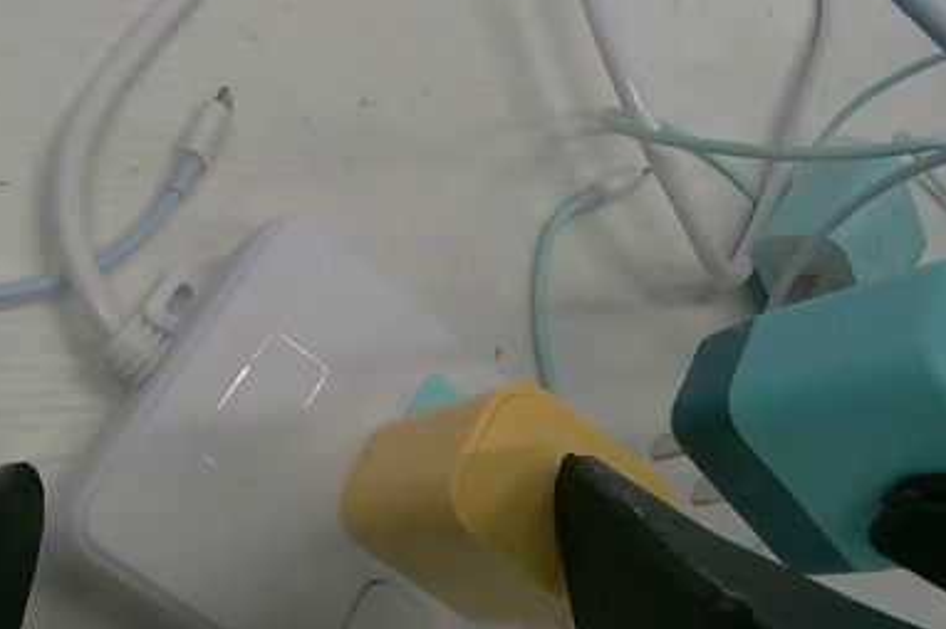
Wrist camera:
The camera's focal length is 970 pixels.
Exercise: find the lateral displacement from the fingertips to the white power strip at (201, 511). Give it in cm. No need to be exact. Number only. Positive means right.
-2
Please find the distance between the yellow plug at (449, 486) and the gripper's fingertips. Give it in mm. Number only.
23
